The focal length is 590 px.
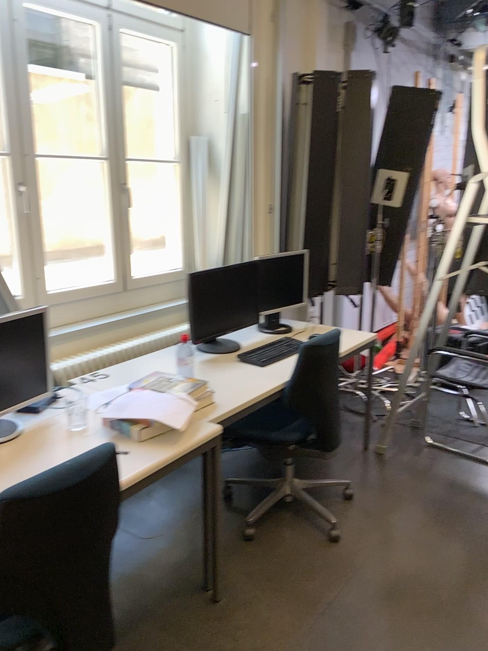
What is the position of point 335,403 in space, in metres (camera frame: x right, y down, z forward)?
(0.43, 0.36, 2.75)

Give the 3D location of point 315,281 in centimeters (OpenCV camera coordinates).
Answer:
(46, -28, 371)

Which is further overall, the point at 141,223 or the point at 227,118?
the point at 141,223

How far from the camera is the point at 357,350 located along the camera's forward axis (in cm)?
361

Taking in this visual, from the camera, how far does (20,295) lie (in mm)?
2986

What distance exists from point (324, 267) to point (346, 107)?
971 millimetres

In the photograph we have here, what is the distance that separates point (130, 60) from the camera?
3856 mm

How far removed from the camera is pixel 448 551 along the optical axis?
260 cm

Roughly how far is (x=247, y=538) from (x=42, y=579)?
1.43 metres

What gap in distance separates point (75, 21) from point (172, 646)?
9.61 ft

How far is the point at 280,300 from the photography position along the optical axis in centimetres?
350

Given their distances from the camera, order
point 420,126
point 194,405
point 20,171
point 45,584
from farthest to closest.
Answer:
point 420,126 > point 20,171 > point 194,405 > point 45,584

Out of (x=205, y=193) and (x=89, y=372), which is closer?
(x=89, y=372)

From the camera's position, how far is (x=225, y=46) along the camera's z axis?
362cm

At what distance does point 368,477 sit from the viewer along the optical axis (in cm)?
326

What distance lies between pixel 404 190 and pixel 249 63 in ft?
4.42

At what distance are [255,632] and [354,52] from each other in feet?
12.8

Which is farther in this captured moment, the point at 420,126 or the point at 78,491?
the point at 420,126

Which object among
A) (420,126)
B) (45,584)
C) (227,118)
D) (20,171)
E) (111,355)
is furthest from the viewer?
(420,126)

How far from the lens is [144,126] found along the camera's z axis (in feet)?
13.3

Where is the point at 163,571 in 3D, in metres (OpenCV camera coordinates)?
(-0.33, 1.02, 2.44)

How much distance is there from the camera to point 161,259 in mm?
4035

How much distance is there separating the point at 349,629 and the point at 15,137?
2.60 m
